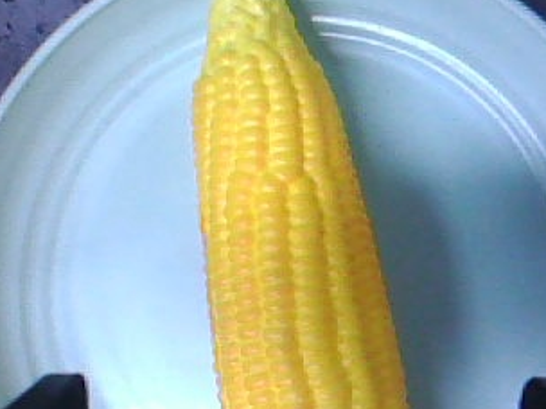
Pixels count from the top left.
* **the spot at (58, 246) distance from viewpoint (m):** 0.27
* **the spot at (214, 214) distance from the spot at (70, 343) (m):** 0.07
* **more remote of the spot at (214, 214) and the spot at (70, 343):** spot at (70, 343)
